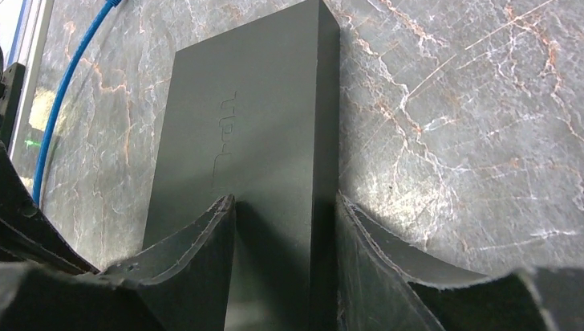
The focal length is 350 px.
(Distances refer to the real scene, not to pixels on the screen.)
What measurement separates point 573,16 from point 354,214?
11.0 centimetres

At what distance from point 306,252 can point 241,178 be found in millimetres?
47

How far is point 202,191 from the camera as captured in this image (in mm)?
164

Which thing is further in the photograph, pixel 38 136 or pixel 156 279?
pixel 38 136

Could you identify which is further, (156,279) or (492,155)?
(492,155)

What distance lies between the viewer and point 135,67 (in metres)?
0.283

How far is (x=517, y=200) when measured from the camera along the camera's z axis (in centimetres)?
12.1

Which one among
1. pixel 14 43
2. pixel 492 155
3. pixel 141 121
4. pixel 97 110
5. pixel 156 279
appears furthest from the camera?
pixel 14 43

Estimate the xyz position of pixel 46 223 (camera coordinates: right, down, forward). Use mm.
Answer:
(-124, 29, 173)

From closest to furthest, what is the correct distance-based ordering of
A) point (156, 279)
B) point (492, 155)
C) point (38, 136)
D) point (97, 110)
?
point (156, 279) → point (492, 155) → point (97, 110) → point (38, 136)

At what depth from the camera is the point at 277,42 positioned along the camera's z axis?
16.6cm

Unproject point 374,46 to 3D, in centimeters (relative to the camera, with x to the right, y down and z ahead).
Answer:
(4.0, -5.8, 16.9)

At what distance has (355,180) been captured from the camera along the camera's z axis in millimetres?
155

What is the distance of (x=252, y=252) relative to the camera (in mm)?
139

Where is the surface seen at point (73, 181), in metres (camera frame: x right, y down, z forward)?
(-0.182, 0.013, 0.284)

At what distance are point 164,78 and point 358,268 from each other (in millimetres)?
217

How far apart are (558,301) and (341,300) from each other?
4.55 inches

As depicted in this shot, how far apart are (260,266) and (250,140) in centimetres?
5.6

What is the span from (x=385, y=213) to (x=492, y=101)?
60 mm

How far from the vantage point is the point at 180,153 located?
18.0 centimetres

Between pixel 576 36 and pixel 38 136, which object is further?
pixel 38 136

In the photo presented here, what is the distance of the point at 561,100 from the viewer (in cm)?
12.2

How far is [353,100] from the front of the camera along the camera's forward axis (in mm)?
167
